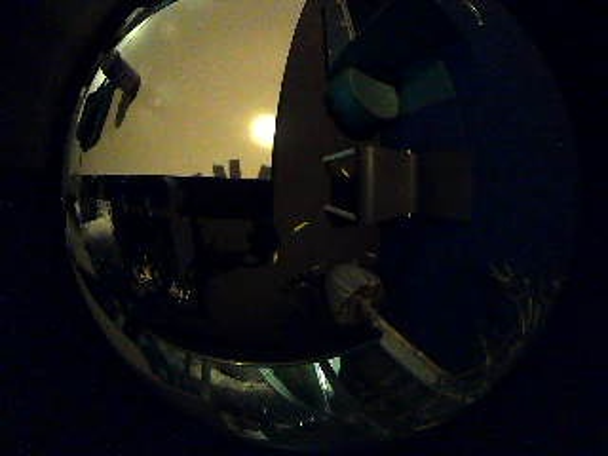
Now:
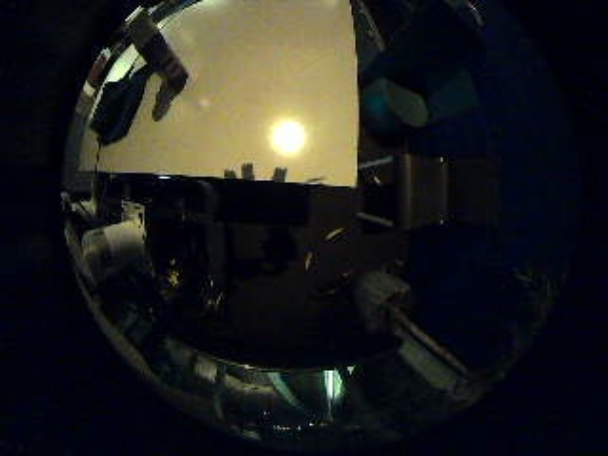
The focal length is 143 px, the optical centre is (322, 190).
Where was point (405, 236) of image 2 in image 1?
[376, 228]
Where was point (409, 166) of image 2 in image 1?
[371, 158]
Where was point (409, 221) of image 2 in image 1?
[371, 214]
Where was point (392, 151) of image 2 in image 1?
[359, 143]
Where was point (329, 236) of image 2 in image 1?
[296, 229]
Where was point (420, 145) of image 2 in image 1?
[391, 137]
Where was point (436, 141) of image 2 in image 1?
[407, 133]
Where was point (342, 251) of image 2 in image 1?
[311, 245]
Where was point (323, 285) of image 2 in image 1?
[294, 279]
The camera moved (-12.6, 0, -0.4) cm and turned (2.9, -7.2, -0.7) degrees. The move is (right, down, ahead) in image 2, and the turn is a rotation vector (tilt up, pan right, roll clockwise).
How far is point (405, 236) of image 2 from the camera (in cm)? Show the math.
Same point in image 1: (376, 228)
Lens distortion: too large to triangulate
Estimated depth ≈ 131.4 cm
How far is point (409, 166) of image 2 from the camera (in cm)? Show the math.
Same point in image 1: (371, 158)
Lens distortion: too large to triangulate
Estimated depth ≈ 70.9 cm
